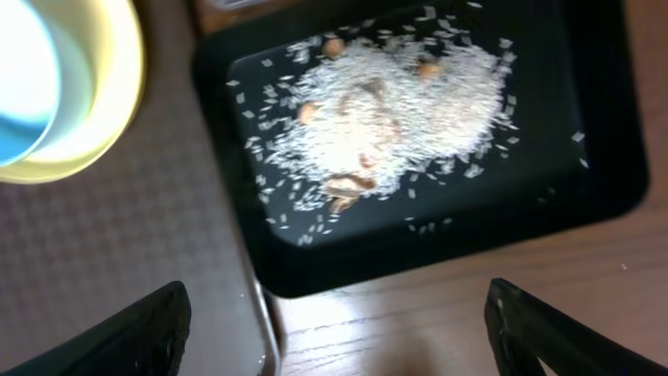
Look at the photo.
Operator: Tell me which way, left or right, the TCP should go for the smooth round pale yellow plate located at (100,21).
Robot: Easy: left.
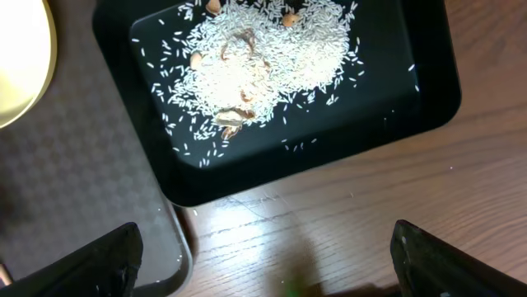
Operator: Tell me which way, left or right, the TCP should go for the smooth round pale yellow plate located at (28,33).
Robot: Easy: left.
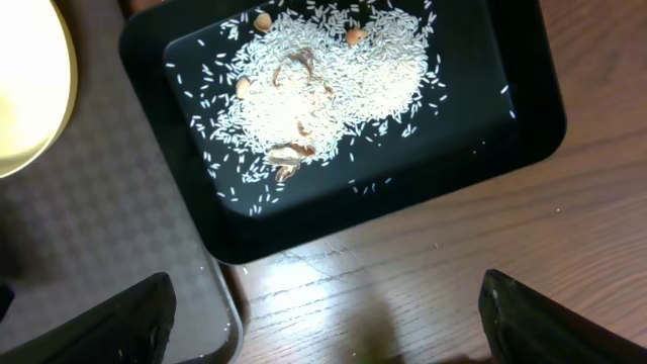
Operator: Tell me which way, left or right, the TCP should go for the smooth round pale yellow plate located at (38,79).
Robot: Easy: left.
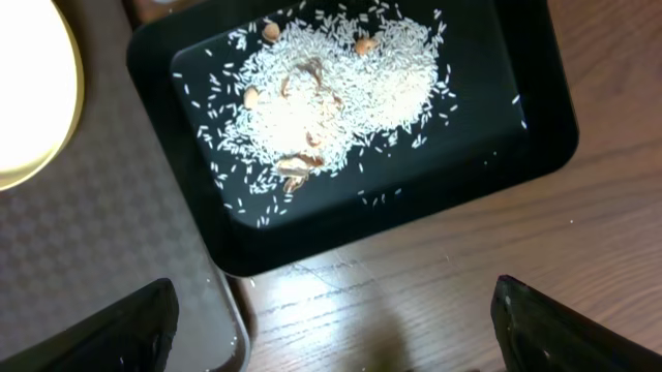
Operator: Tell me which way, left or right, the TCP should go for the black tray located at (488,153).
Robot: Easy: right.
